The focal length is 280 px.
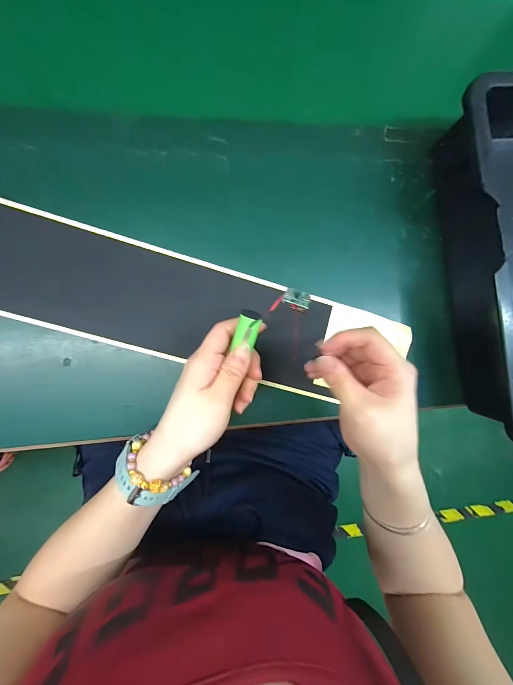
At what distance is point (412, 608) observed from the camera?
0.920ft

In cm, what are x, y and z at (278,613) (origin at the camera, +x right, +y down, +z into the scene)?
(1.5, 18.0, 18.9)

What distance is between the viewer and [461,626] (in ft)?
0.807

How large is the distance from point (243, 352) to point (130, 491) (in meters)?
0.138

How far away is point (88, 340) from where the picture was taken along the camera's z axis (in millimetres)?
289

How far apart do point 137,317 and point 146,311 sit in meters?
0.017

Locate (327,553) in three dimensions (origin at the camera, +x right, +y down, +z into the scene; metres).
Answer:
(0.101, 0.300, 0.406)

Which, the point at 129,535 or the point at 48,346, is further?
the point at 48,346

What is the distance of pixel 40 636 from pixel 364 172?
1.706 feet

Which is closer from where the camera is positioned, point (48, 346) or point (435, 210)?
point (48, 346)

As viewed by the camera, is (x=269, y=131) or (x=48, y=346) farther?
(x=269, y=131)

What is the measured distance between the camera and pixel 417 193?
345 millimetres

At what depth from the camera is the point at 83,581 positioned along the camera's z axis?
0.233 m

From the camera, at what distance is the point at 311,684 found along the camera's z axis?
6.39 inches

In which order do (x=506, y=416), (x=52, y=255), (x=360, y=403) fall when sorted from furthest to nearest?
(x=52, y=255) → (x=506, y=416) → (x=360, y=403)

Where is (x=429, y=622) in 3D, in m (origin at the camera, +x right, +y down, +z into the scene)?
(0.160, 0.258, 0.263)

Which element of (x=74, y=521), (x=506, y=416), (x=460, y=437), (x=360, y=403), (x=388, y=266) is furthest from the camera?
(x=460, y=437)

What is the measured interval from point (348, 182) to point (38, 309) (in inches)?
16.82

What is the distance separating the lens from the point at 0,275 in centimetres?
32.9

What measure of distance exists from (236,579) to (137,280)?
41.4 centimetres

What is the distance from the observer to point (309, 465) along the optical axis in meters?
0.456

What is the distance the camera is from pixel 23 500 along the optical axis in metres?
1.119

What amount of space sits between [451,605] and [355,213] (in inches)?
16.44
